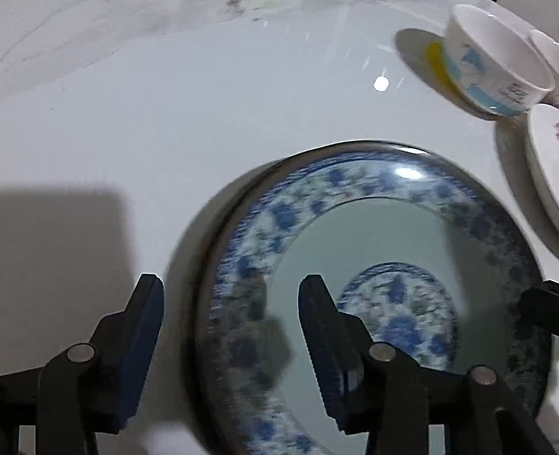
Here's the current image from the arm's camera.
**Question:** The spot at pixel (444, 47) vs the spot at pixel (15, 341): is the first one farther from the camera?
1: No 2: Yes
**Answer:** 2

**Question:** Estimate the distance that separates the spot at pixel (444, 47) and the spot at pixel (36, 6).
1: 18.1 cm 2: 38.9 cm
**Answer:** 2

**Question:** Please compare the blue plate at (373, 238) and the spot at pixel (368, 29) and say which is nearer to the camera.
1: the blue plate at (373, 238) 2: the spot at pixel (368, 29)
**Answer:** 1

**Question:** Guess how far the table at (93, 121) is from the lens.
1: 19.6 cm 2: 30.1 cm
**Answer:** 1

